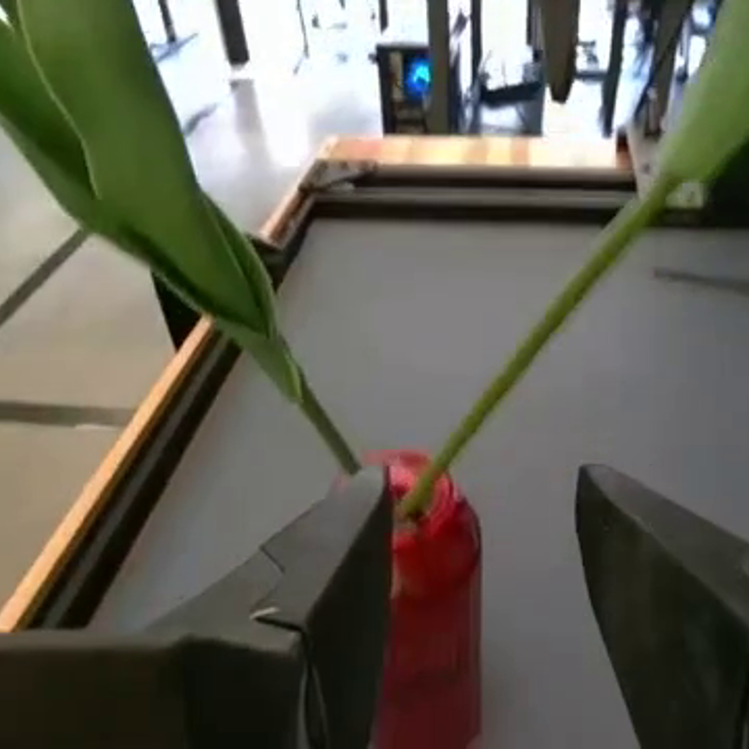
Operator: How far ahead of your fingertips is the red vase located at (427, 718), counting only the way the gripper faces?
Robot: roughly 8.0 cm
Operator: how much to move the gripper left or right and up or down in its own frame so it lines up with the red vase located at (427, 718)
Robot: left 0.9 cm / down 13.2 cm
